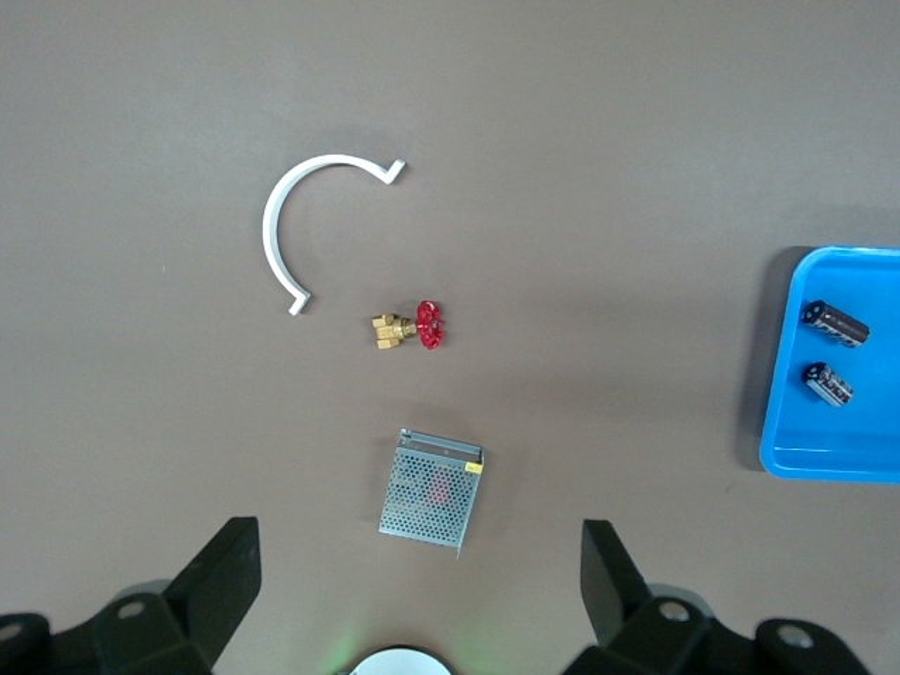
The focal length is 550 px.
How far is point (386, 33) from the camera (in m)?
0.55
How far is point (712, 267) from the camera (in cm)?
59.6
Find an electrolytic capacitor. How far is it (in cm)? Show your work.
Location: (820, 315)
Endpoints: (806, 308), (865, 340)
Size in pixels = √((865 - 806)² + (340 - 308)²) = 67 px
Actual size ≈ 6.7 cm
Distance = focal length · actual size / size in pixels = 550 · 6.7 / 67 = 55.0 cm
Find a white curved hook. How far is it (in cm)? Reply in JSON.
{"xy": [273, 207], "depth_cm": 56.3}
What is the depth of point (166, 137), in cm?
56.9
